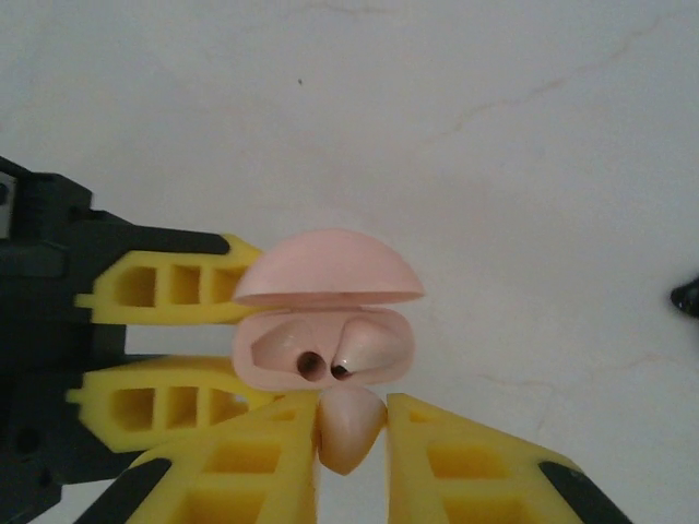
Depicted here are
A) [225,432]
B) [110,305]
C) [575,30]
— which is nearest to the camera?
[225,432]

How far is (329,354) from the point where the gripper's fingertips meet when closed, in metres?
0.019

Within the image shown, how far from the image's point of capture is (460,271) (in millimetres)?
239

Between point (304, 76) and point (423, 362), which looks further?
point (304, 76)

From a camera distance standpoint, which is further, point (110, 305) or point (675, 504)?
point (675, 504)

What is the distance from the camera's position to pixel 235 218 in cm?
28.0

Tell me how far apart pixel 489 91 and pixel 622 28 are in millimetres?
87

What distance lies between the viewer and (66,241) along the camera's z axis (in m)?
0.106

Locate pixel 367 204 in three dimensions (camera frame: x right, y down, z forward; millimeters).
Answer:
(13, -34, 263)

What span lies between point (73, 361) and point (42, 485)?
0.034m

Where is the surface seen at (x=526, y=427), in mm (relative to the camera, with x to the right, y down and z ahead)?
(89, 82, 209)

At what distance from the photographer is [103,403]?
0.104 metres

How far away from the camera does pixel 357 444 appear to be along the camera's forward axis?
78 mm

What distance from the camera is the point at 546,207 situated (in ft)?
0.782

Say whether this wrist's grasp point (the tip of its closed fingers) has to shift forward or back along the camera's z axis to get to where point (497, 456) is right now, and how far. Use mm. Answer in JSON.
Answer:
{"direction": "back", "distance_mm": 28}

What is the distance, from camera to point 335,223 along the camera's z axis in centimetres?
26.4

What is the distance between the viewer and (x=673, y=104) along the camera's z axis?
0.786ft

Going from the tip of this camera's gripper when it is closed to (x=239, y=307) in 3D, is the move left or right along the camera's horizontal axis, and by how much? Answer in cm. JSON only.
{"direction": "left", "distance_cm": 3.1}

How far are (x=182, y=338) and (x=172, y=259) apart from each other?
16.8 centimetres

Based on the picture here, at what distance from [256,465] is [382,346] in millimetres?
44

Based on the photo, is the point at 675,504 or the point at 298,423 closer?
the point at 298,423

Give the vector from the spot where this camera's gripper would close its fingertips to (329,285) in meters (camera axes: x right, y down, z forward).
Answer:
(-0.005, -0.029, 0.002)

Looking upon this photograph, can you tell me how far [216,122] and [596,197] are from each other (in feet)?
0.824

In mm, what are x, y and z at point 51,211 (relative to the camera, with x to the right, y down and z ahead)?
(-88, -15, 127)

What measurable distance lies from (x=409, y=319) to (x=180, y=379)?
0.489ft

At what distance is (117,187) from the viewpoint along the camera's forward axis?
310mm

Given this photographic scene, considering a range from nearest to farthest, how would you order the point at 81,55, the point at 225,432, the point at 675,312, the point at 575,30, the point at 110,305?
the point at 225,432 < the point at 110,305 < the point at 675,312 < the point at 575,30 < the point at 81,55
